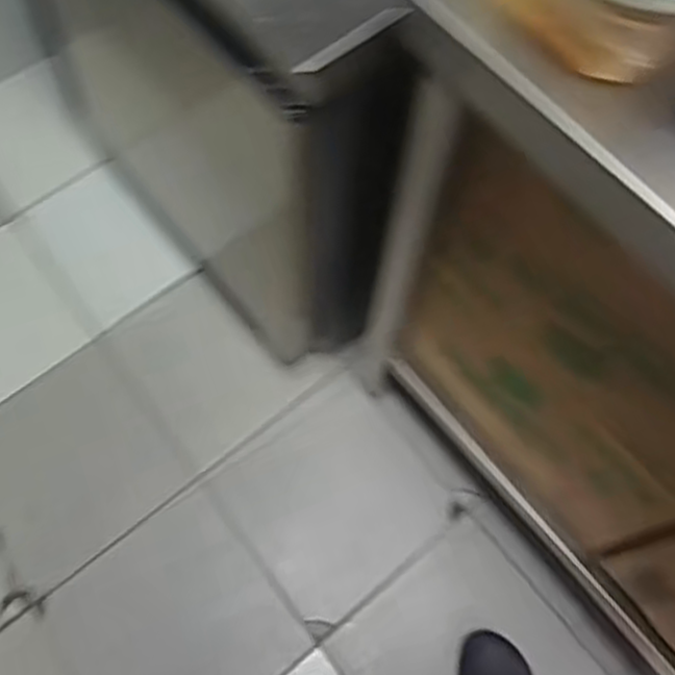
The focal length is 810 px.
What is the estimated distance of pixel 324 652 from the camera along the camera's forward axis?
4.066 ft

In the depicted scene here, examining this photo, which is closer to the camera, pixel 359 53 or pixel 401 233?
pixel 359 53

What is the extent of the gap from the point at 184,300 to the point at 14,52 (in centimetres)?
69.6

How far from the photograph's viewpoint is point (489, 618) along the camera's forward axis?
1.274 m

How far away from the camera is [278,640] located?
124.7 centimetres

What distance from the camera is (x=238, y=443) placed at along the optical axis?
1350mm

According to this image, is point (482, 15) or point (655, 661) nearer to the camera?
point (482, 15)

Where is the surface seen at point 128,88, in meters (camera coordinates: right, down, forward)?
(-0.388, -0.463, 1.441)

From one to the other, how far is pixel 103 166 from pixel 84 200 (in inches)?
3.21

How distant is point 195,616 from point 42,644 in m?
0.217

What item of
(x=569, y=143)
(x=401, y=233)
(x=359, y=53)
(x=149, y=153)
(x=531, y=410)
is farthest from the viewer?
(x=149, y=153)

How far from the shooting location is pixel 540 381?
3.084ft

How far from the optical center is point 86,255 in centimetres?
139.5

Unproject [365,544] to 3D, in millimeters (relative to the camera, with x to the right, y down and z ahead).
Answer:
(39, 310, 1314)

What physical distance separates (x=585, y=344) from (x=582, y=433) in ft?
0.552

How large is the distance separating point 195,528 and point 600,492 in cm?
60.9

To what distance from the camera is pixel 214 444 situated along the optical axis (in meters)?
1.357

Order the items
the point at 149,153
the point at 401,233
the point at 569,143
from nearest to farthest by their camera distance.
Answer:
the point at 569,143
the point at 401,233
the point at 149,153

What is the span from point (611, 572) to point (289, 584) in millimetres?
460

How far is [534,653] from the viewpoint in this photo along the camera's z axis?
4.092 ft

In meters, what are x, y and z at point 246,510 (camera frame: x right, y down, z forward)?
(-0.142, 0.257, 1.288)

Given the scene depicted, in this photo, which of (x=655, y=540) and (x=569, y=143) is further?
(x=655, y=540)

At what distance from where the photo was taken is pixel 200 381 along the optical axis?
4.522 feet
